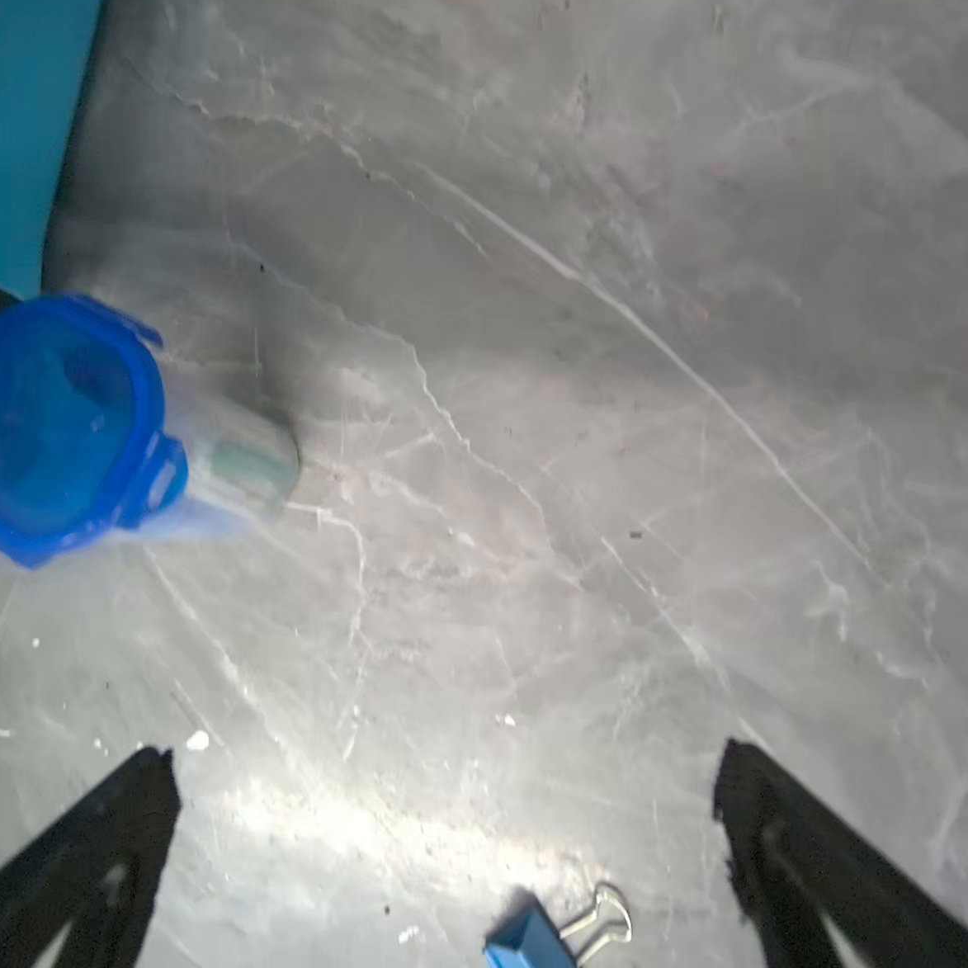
Sweeping left in the camera image, does the gripper travel away from or toward the blue lid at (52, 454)?

toward

If you stood in front of the camera, facing it, which way, left or right, would you turn your head to look straight at the blue lid?

right

